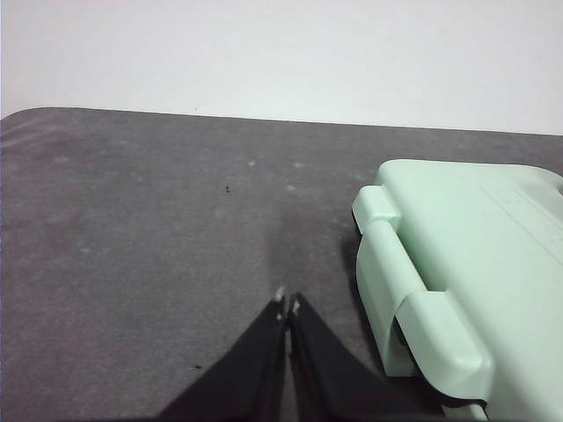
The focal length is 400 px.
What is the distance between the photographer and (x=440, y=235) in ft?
0.815

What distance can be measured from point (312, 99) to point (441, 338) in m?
0.566

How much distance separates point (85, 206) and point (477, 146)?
59.1 cm

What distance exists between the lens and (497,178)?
33.2 centimetres

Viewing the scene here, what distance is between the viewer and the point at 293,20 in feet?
2.056

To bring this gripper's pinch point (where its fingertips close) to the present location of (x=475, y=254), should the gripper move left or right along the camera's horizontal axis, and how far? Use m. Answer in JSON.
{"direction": "right", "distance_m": 0.107}

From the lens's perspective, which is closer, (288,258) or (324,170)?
(288,258)

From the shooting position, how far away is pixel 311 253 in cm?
36.8

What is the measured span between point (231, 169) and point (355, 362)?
1.468 ft

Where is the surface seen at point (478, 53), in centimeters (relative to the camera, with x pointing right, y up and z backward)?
(32.0, 26.8, -67.8)

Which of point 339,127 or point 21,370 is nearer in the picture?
point 21,370

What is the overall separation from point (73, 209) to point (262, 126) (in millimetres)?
350

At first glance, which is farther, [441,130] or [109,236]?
[441,130]

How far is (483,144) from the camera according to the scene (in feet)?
2.232

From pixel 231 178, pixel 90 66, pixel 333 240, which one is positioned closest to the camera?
pixel 333 240

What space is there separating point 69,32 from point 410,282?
63.3 centimetres

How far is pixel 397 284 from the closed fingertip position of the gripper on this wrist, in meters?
0.125

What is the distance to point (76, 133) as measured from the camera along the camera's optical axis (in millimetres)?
574

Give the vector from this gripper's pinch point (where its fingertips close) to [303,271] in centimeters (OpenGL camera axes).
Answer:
(1.3, -2.2, -22.2)

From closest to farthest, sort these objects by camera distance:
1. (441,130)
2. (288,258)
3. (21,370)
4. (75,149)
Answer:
(21,370), (288,258), (75,149), (441,130)

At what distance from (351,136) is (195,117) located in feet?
0.867

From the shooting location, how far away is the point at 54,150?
51.5cm

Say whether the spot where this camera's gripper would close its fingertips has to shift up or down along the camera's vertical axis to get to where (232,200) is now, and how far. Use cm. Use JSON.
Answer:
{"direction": "up", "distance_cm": 4.1}

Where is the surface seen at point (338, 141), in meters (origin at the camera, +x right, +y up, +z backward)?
(0.080, 0.112, -0.634)

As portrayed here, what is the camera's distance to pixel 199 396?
7.1 cm

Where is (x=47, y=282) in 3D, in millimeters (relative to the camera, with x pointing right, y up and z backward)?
(-184, -54, -306)

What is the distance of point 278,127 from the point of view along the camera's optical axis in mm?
671
